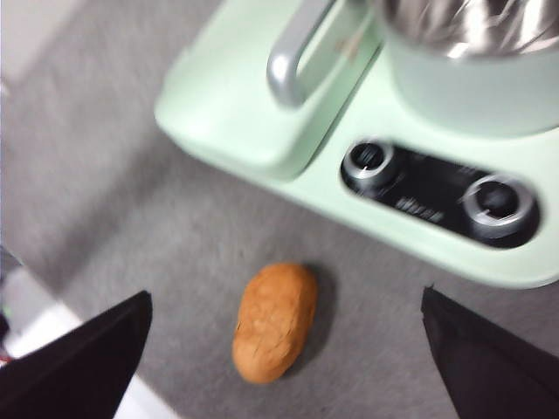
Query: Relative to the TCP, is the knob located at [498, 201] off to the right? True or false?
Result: True
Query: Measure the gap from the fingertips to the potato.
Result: 6.8 in
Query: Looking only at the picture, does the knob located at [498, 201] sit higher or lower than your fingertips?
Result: Higher
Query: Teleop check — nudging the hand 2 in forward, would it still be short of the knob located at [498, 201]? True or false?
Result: True
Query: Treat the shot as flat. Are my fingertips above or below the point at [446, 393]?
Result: Above
